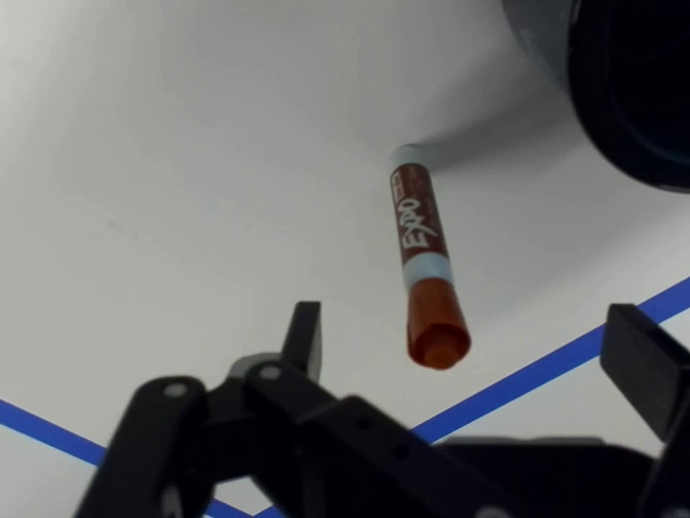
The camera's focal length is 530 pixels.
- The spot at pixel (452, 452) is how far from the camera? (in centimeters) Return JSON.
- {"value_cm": 9.3}
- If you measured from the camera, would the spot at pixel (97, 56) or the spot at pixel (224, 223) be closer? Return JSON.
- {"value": "spot at pixel (97, 56)"}
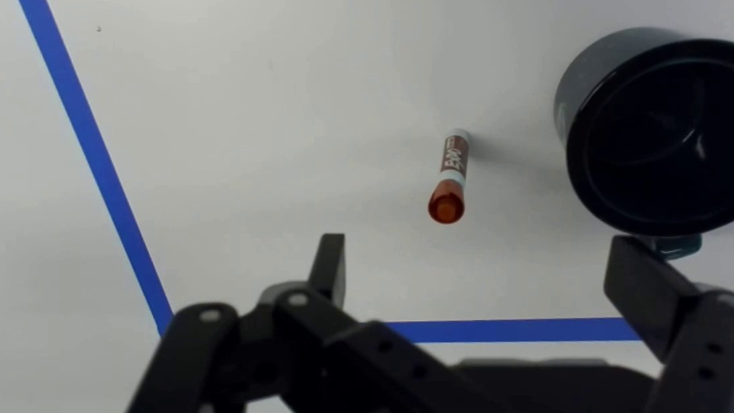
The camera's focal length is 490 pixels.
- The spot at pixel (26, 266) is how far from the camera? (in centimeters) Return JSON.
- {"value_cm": 50.3}
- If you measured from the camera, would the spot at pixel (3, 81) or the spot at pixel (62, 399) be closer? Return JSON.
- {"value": "spot at pixel (3, 81)"}
